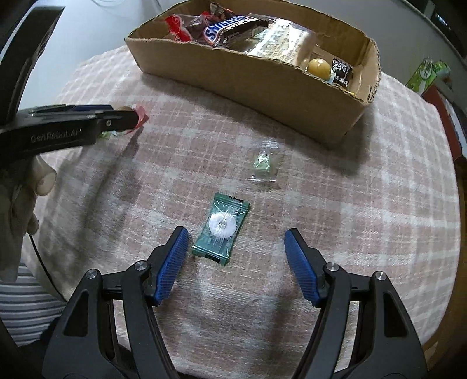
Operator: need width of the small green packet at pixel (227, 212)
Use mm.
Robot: Around 23 mm, I'd say.
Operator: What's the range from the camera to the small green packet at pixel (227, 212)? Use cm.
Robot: 12.3 cm or so.
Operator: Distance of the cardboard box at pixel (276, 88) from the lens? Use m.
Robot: The cardboard box at pixel (276, 88) sits about 0.110 m away.
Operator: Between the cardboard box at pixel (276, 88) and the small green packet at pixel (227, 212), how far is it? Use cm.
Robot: ~9.3 cm
